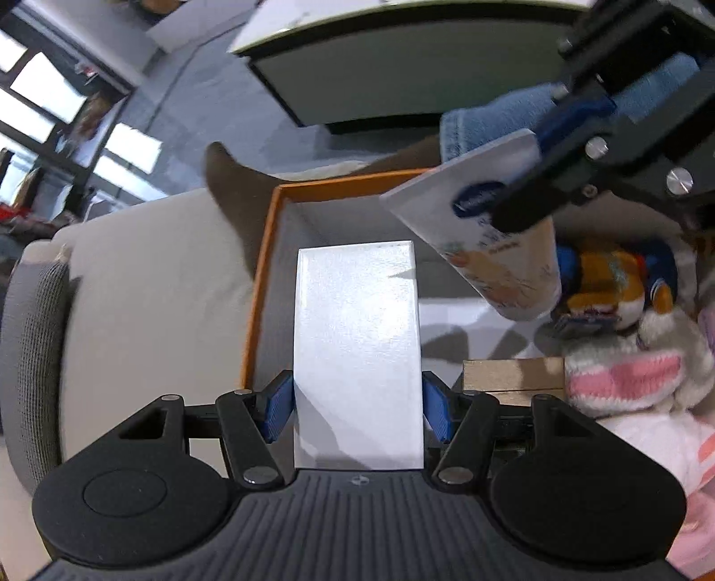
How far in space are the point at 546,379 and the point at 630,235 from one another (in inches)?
4.00

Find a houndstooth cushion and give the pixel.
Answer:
[31, 330]

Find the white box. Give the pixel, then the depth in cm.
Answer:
(357, 352), 12.7 cm

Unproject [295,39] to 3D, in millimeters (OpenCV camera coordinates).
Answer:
(-147, -534, 531)

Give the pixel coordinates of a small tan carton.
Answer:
[510,375]

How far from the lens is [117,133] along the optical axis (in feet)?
5.663

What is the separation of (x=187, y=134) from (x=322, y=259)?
62.25 inches

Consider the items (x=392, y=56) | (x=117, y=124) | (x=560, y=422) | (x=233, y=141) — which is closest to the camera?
(x=560, y=422)

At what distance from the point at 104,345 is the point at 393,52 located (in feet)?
2.425

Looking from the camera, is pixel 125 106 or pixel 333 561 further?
pixel 125 106

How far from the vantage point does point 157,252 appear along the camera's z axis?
1.210 ft

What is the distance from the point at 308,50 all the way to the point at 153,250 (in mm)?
526

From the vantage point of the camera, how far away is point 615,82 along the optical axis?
0.070 m

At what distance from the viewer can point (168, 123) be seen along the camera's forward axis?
54.73 inches

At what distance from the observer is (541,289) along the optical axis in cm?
13.3

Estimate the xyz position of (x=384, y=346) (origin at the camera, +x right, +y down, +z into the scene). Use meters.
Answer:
(0.006, 0.018, 0.126)

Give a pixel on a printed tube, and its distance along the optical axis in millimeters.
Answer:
(505,250), 112 millimeters

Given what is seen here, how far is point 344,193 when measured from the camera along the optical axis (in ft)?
0.572

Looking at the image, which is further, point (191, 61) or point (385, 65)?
point (191, 61)

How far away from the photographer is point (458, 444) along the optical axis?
7.2cm

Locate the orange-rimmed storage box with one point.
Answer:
(264,267)

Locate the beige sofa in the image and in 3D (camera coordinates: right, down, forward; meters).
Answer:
(156, 286), at (-0.255, -0.014, 0.351)

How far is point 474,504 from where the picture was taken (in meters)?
0.051
